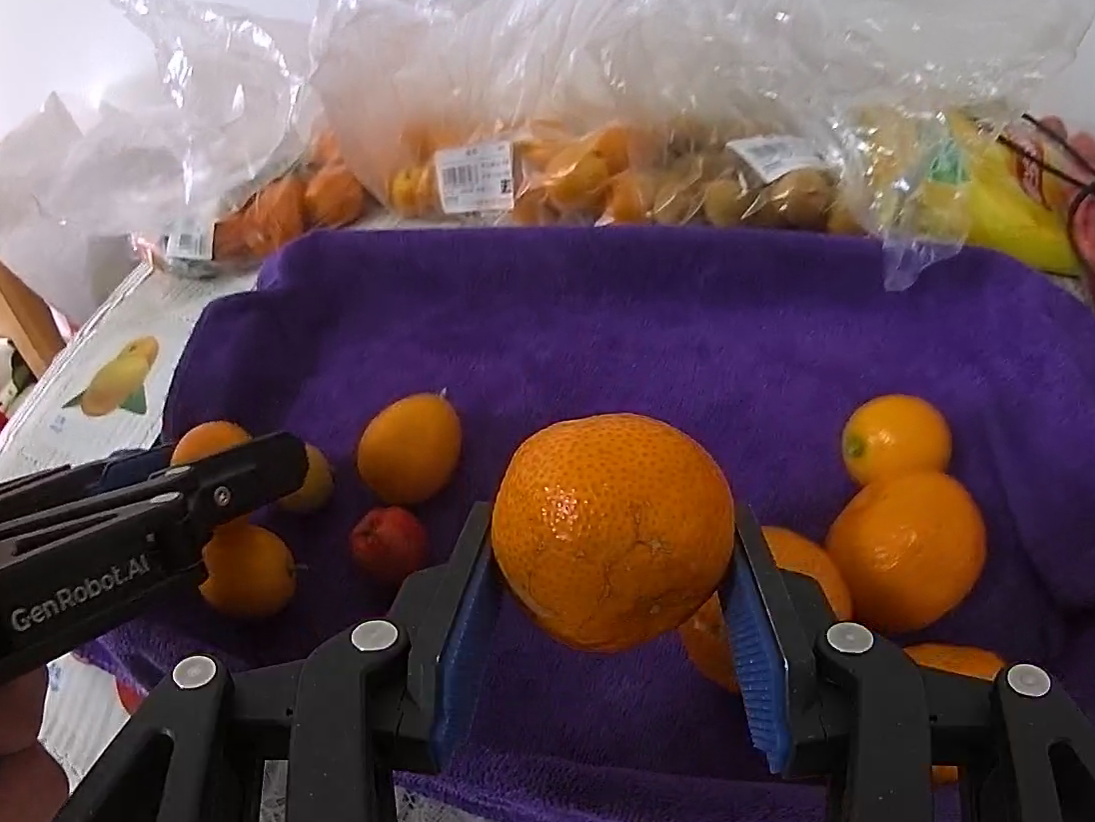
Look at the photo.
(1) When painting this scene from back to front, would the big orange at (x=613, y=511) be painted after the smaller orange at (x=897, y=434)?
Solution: yes
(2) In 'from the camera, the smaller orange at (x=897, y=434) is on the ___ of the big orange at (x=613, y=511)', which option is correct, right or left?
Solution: right
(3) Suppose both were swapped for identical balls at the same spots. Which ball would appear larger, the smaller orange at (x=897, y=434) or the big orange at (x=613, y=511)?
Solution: the big orange
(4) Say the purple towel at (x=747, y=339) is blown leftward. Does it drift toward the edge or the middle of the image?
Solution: the middle
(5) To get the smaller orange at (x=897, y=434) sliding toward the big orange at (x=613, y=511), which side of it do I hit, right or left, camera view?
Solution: right
